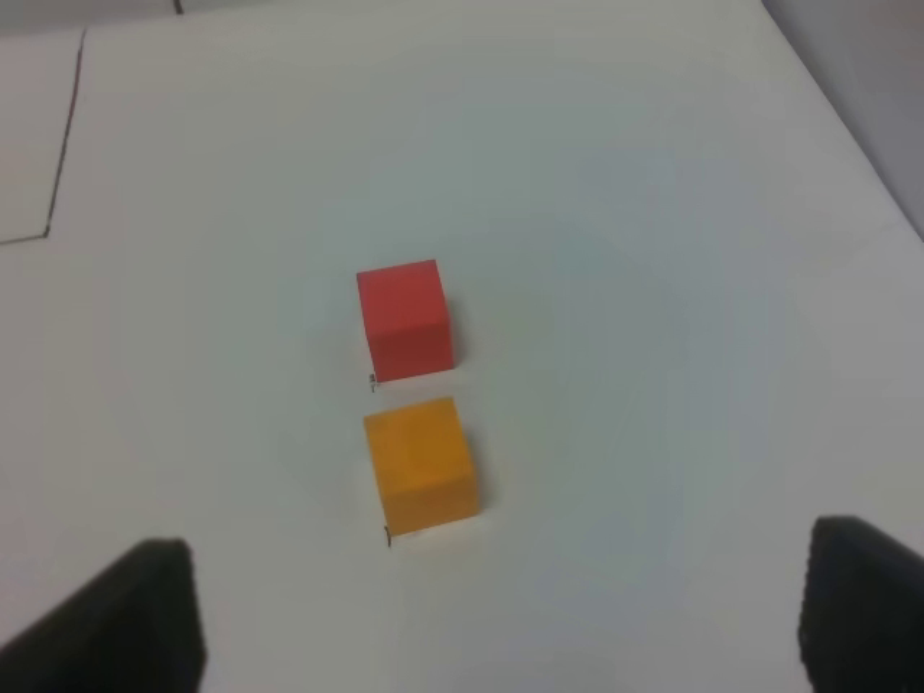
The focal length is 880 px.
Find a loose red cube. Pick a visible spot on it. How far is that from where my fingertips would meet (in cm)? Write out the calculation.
Where the fingertips would meet: pixel (483, 566), depth ≈ 12.0 cm
Loose red cube: pixel (406, 319), depth ≈ 41.6 cm
Ahead = object depth − fingertip depth = 41.6 − 12.0 = 29.6 cm
Right of the fingertips ≈ -3.0 cm
Down from the fingertips ≈ -4.3 cm
Distance = √(ahead² + right² + down²) = √(29.6² + (-3.0)² + (-4.3)²) = 30.1 cm
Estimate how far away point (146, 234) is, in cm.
52.9
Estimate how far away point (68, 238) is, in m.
0.529
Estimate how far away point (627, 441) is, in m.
0.425
